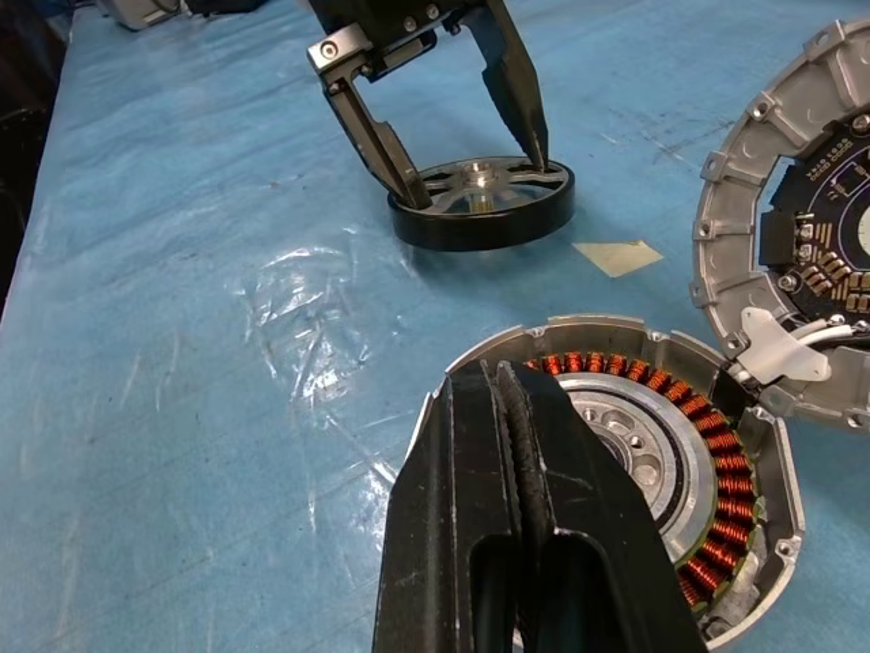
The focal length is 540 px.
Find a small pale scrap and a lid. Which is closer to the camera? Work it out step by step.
Small pale scrap: pixel (617, 259), depth ~ 22.8 cm
Lid: pixel (780, 286), depth ~ 13.1 cm
Comparison: 13.1 < 22.8
Closer to the camera: lid
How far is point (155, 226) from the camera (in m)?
0.327
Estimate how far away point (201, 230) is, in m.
0.312
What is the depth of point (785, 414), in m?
0.127
